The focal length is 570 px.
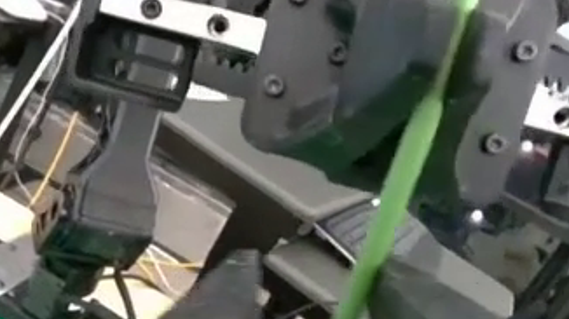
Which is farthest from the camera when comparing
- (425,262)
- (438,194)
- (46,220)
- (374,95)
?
(425,262)

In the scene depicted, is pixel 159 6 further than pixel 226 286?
Yes

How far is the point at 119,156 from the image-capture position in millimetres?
466

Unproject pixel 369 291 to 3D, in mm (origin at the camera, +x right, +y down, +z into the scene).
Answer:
(16, 26, 110)

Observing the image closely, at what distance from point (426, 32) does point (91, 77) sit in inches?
4.22

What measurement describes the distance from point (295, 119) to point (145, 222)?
1.113 feet

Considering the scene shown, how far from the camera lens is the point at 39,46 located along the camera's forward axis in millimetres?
1848

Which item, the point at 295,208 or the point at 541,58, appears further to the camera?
the point at 295,208

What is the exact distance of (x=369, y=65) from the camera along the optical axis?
125 mm

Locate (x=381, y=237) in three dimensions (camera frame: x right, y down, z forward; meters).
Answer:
(0.018, 0.015, 0.109)

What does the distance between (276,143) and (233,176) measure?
0.609 metres

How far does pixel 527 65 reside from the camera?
14.9 centimetres

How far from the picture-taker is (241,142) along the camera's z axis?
2.822 ft

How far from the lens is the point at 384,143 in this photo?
138 mm

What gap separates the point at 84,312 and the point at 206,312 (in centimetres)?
48.3

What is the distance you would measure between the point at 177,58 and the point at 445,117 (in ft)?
0.297

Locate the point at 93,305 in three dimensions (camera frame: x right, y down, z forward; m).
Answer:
(-0.183, 0.140, 0.524)

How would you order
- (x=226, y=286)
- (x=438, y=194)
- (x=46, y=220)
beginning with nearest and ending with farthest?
(x=226, y=286)
(x=438, y=194)
(x=46, y=220)

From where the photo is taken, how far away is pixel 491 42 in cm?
10.6

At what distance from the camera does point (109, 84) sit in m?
0.173

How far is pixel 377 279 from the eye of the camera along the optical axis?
10.5 cm

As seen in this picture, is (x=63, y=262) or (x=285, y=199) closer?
(x=63, y=262)
